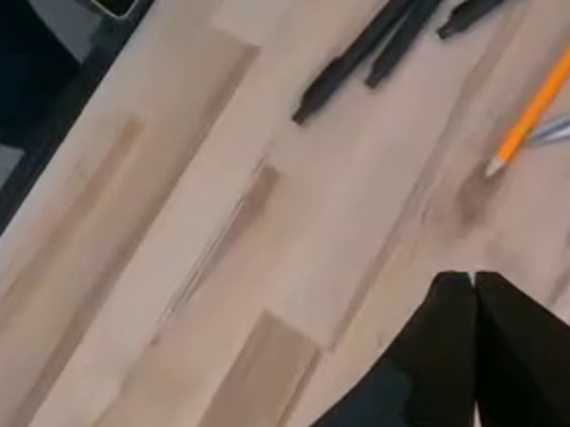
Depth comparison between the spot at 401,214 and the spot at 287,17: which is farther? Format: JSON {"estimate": "spot at 287,17"}
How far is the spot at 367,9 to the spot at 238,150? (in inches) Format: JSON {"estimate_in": 4.1}
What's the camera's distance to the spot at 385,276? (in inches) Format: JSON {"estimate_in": 12.2}
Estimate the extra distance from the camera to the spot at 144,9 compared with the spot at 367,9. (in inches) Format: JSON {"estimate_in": 3.1}
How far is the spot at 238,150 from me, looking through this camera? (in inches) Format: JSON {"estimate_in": 14.5}
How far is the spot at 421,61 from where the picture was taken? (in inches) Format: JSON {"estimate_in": 12.7}
